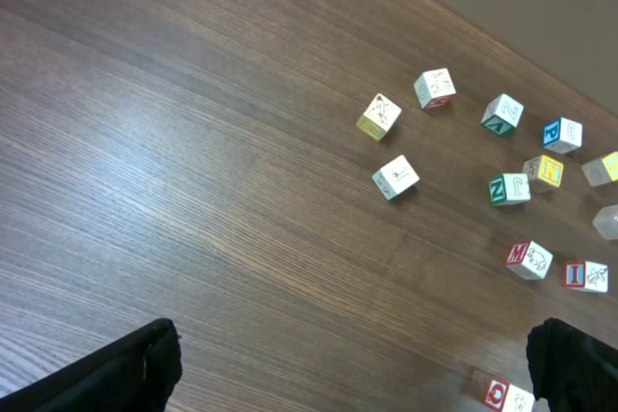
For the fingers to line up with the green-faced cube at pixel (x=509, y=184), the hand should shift 16 centimeters to the right.
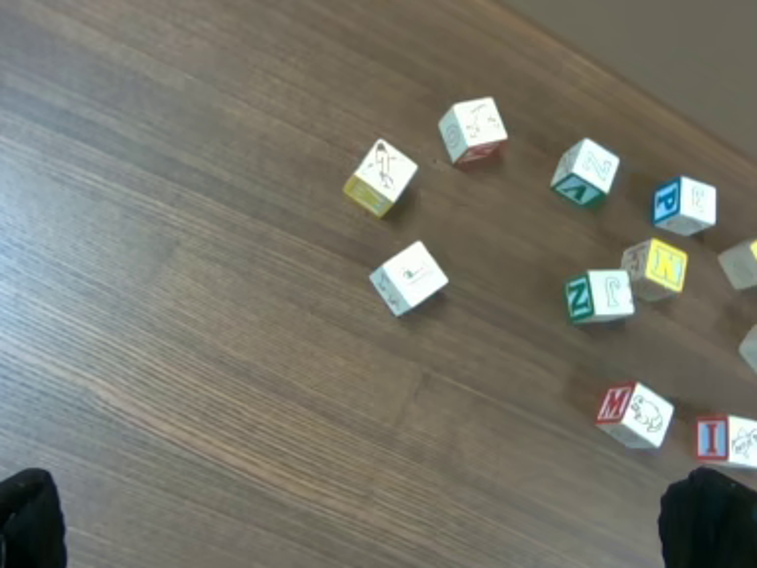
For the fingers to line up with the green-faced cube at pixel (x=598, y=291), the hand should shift 14 centimeters to the right.
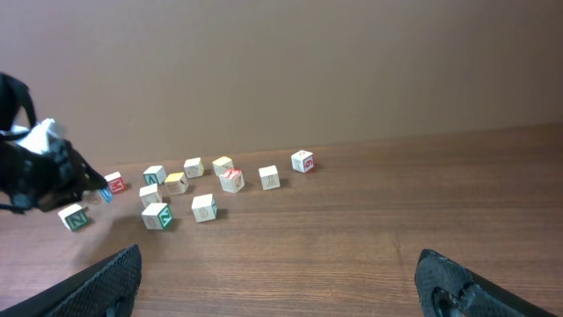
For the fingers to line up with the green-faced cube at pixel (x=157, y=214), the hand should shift 18 centimeters to the left.
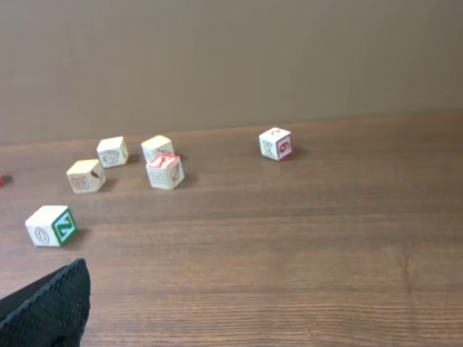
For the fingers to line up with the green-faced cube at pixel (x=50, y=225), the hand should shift 24 centimeters to the left.
